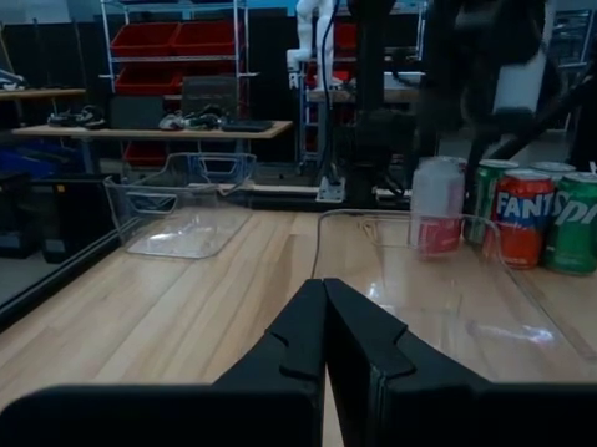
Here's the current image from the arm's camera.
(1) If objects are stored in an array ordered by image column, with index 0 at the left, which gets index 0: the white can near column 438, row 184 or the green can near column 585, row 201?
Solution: the white can
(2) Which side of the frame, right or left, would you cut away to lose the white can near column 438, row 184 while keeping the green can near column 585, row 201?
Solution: left
